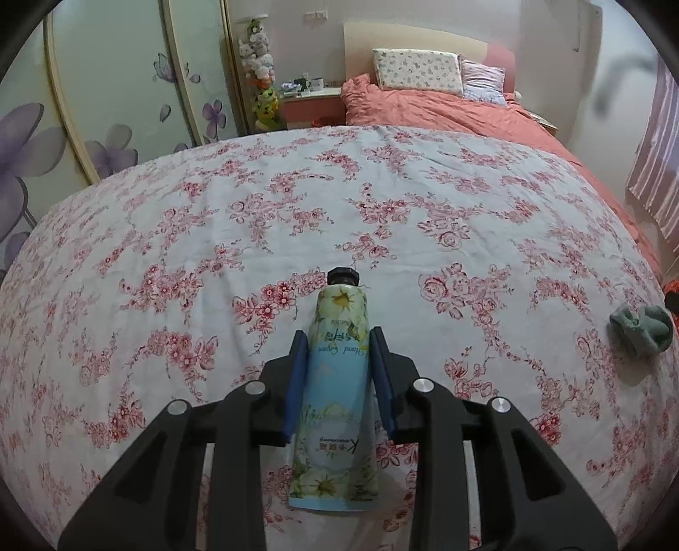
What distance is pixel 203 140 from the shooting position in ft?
4.075

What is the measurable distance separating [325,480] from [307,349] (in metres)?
0.057

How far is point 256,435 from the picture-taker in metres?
0.061

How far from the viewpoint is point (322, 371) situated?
3.83 inches

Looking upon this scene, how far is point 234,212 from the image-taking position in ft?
0.656

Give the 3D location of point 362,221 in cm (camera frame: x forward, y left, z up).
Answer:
(18.6, -1.7, 4.1)

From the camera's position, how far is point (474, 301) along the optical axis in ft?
0.460

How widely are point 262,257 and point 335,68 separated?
209.3cm

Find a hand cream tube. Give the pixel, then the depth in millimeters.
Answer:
(339, 313), 114 millimeters

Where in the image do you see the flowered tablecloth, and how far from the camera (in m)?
[296,203], 0.202 m

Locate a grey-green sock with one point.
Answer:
(640, 328)

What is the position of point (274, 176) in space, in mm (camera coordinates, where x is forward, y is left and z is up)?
(231, 61, 96)

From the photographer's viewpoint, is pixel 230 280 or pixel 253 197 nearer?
pixel 230 280

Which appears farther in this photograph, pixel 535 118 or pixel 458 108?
pixel 535 118

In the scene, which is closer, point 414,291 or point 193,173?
point 414,291

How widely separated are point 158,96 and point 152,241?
1224 millimetres

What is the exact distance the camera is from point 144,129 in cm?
75.2

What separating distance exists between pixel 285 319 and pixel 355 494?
0.095 m

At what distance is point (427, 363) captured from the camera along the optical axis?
0.120 m

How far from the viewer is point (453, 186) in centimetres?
21.4
